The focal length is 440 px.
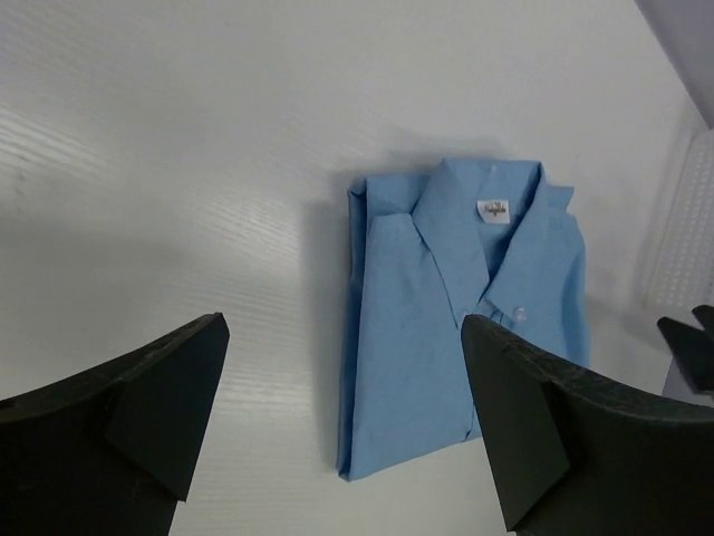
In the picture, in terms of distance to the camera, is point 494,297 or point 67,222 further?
point 494,297

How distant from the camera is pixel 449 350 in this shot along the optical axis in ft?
1.161

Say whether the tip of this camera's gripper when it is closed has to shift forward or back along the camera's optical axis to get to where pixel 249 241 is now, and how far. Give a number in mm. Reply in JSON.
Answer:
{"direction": "forward", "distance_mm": 120}

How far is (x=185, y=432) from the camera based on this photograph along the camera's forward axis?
0.115m

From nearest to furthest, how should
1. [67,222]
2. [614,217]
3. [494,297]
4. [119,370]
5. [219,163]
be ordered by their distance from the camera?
[119,370]
[67,222]
[219,163]
[494,297]
[614,217]

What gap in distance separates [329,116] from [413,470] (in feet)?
1.010

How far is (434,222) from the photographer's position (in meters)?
0.324

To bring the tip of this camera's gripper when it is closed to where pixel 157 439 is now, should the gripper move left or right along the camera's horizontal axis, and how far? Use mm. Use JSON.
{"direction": "left", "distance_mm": 41}

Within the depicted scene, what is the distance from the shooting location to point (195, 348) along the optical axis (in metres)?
0.123

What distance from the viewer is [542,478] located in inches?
3.37

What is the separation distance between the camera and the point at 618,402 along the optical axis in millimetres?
72

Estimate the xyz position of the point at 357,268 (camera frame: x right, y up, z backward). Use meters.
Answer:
(-0.002, 0.004, -0.311)

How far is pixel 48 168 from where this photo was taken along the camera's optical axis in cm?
20.7

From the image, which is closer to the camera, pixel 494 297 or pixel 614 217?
pixel 494 297

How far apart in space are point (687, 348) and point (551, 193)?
22.3 cm

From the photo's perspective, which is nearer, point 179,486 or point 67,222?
point 179,486

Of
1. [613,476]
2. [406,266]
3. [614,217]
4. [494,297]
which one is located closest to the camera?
[613,476]

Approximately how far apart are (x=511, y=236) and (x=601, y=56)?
249mm

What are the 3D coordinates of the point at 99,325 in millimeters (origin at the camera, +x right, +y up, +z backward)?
(-138, -27, -229)

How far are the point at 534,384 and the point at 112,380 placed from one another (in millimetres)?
86

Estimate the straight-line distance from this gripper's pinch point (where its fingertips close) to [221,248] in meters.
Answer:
0.139

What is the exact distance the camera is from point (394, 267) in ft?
0.995

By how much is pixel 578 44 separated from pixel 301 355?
40.7cm

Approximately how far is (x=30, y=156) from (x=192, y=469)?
0.570ft

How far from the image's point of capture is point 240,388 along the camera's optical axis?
0.281 metres

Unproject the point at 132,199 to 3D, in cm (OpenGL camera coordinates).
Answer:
(-12.1, 4.0, -22.9)

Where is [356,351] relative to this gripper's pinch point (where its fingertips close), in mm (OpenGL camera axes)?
(3, -41, -175)
